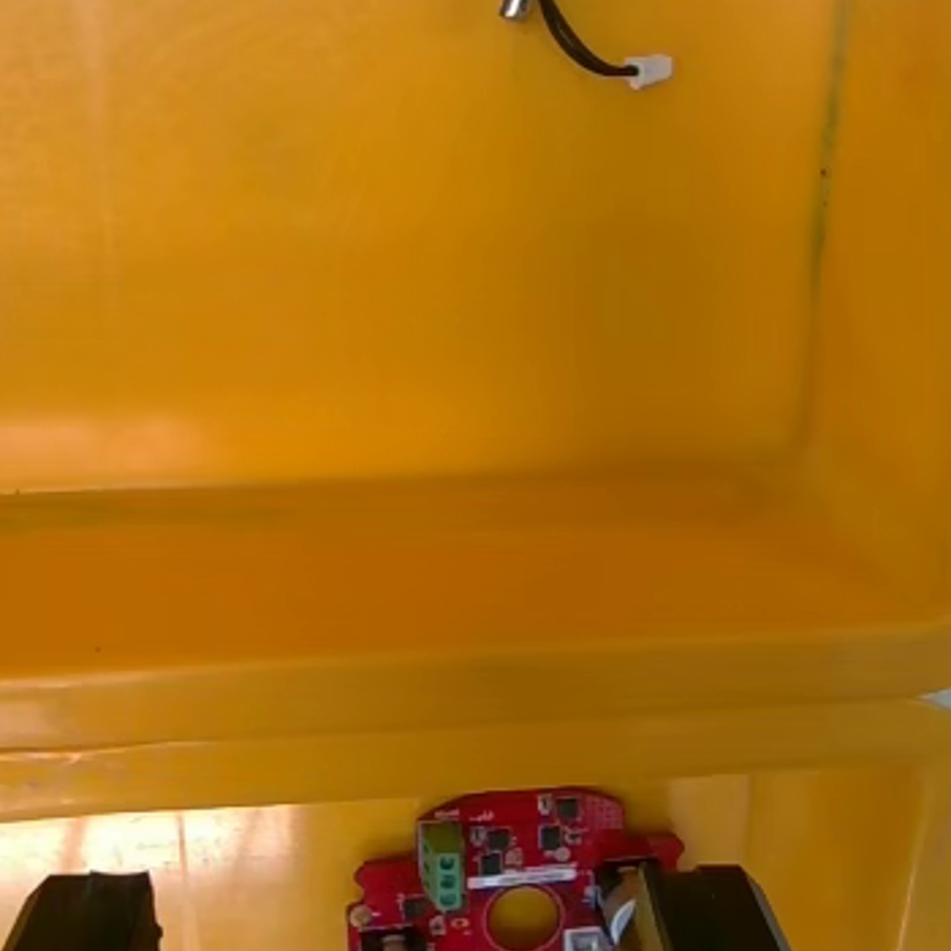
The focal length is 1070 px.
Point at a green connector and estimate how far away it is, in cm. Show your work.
Pixel: (441, 851)
Opposite edges: (441, 821), (441, 911)
Size in the image = 911 - 821 = 90 px
Actual size ≈ 2.2 cm
Distance = focal length · actual size / size in the image = 1070 · 2.2 / 90 = 26.2 cm
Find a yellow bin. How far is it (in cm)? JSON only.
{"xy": [186, 338], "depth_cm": 22.9}
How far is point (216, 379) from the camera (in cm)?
23.3
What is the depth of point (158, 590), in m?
0.21
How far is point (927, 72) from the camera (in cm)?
19.3
